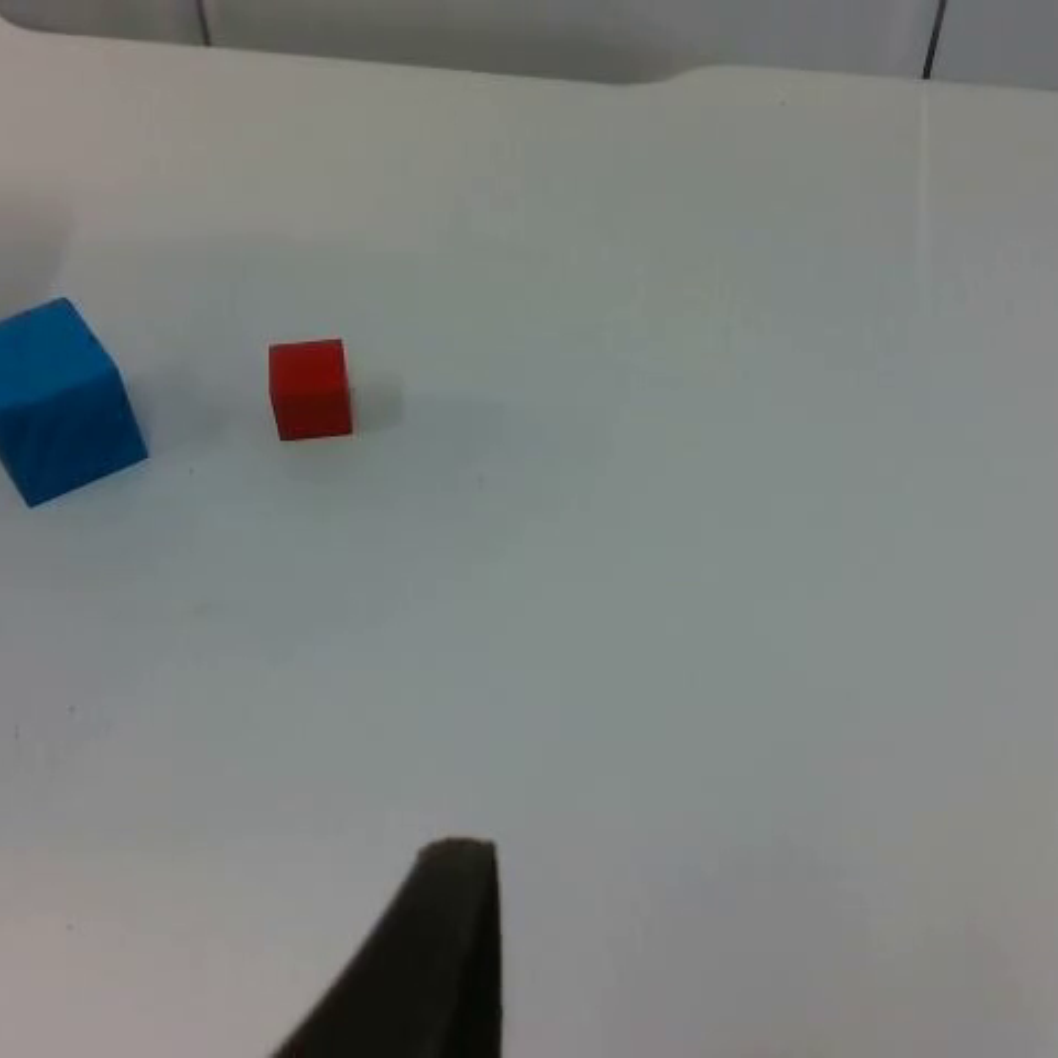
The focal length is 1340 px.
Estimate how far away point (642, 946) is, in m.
0.412
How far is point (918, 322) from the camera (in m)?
0.602
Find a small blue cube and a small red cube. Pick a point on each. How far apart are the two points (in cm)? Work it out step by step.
Small blue cube: pixel (42, 386), depth ~ 49.3 cm
Small red cube: pixel (307, 369), depth ~ 53.7 cm
Gap across the image ~ 8.9 cm
Depth gap = 53.7 - 49.3 = 4.4 cm
Straight-line distance = sqrt(gap across the image**2 + depth gap**2) = sqrt(8.9**2 + 4.4**2) = 9.9 cm
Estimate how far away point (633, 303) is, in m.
0.609
